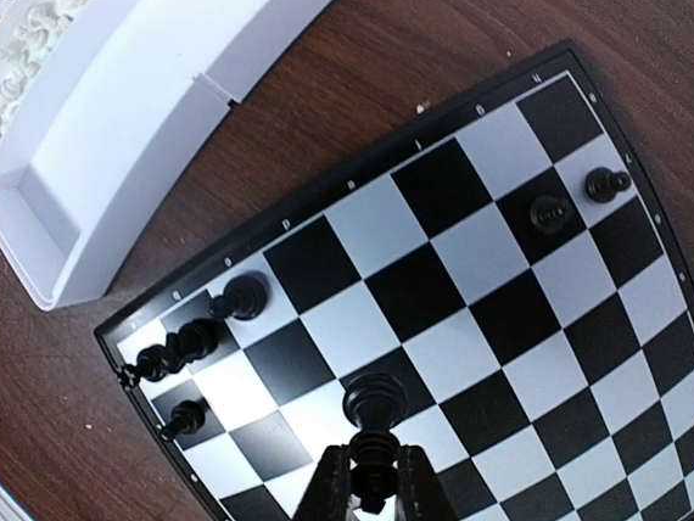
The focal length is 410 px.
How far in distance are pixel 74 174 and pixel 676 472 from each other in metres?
0.378

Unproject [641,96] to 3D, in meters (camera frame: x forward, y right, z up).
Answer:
(0.163, 0.150, 0.083)

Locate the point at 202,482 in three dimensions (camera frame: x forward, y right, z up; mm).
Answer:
(187, -76, -116)

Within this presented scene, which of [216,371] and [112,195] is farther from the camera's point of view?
[216,371]

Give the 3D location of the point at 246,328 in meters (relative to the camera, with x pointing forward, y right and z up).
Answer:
(0.178, -0.044, -0.030)

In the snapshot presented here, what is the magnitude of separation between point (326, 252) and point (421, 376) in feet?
0.216

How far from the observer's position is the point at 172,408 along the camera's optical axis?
0.611 feet

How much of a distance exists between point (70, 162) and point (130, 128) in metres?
0.049

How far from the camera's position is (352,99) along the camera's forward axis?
18.2 centimetres

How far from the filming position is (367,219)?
0.552 ft

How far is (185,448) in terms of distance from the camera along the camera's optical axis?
187mm

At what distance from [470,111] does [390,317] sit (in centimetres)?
9.3

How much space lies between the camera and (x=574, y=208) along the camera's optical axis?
0.514 ft

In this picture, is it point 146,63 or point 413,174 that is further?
point 146,63

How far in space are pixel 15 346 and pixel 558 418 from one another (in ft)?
1.088

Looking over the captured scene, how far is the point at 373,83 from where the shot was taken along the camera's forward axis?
181mm

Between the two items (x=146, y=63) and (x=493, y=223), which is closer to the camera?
(x=493, y=223)

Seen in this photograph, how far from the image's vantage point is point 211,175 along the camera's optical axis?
0.634ft

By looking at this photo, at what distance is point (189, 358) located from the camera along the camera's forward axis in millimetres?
167

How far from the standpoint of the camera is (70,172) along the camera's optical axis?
0.662 feet

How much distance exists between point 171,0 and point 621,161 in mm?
249
